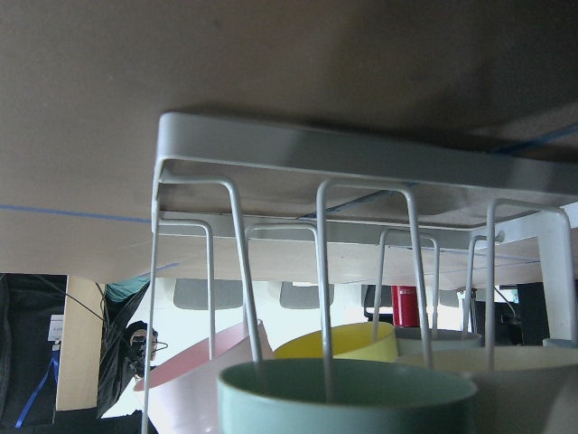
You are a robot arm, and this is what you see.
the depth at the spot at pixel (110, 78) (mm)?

108 millimetres

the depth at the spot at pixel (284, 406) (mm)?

111 millimetres

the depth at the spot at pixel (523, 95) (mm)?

119 millimetres

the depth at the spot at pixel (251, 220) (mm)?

257 millimetres

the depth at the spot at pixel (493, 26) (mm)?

90 millimetres

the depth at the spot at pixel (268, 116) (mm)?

130 millimetres

